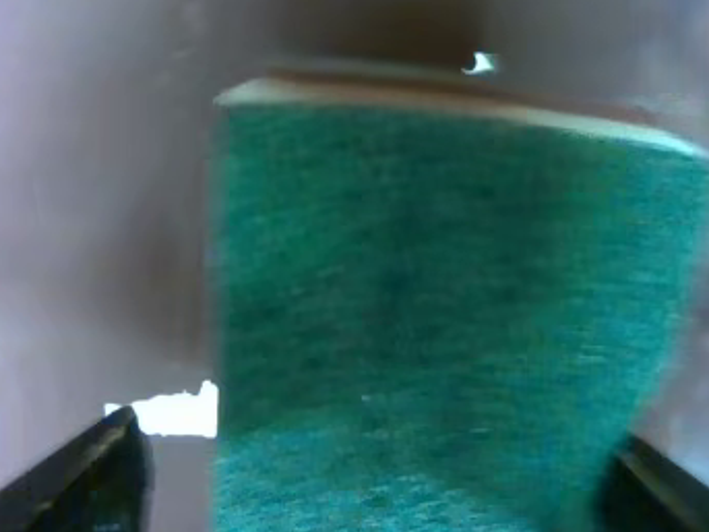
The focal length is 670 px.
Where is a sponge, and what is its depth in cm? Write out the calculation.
Position in the image: (459, 230)
Opposite edges: (219, 325), (672, 329)
Apparent span = √((672 − 219)² + (329 − 325)²) = 453 px
Physical span ≈ 5.2 cm
Depth = focal length × physical span / apparent span = 670 × 5.2 / 453 = 7.7 cm
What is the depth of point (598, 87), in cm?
9.7
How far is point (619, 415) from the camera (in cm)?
7.9
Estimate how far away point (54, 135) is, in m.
0.101
